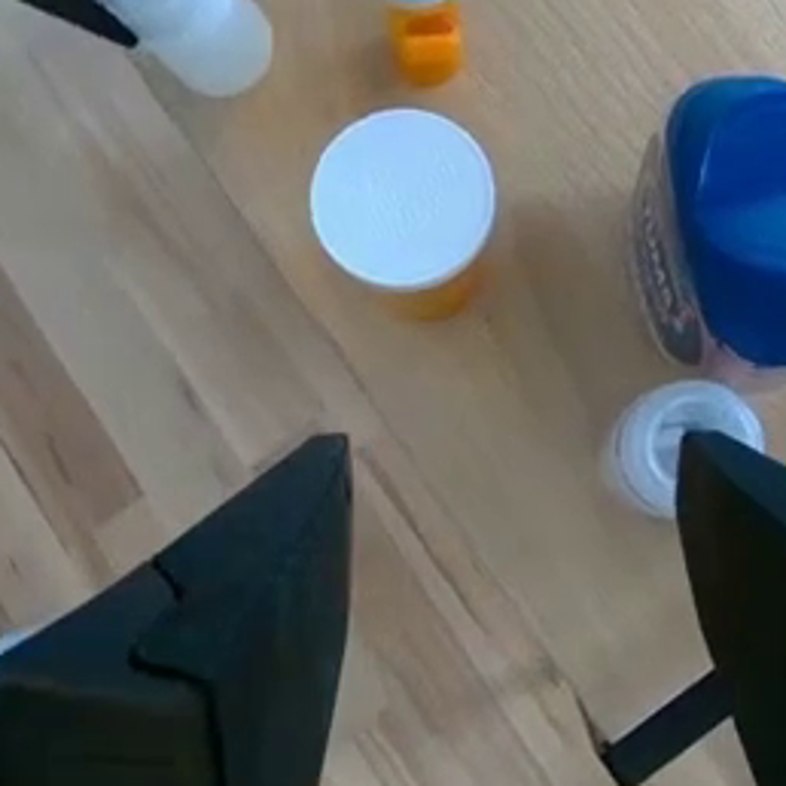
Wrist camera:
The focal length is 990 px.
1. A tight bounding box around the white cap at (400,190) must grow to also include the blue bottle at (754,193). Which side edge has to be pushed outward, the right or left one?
right
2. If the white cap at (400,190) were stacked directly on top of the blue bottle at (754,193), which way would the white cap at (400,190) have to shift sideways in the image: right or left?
right
